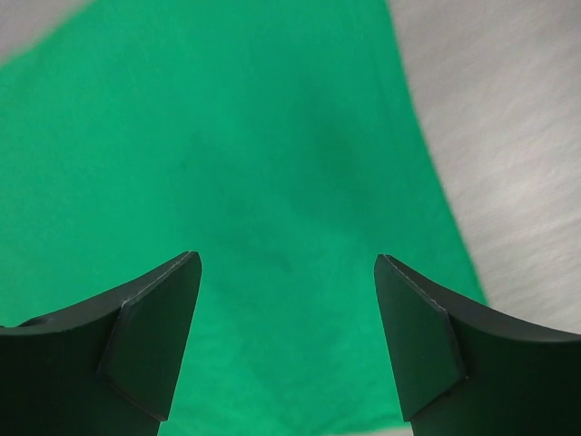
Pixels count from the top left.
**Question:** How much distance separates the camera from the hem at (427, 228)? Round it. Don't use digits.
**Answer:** twenty-seven centimetres

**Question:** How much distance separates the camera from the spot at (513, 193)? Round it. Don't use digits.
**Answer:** twenty-five centimetres

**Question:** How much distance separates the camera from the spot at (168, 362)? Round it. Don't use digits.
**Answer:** eleven centimetres

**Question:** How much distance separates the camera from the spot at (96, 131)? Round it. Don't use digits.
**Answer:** thirty-three centimetres

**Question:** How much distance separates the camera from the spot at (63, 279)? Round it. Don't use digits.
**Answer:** thirty-eight centimetres

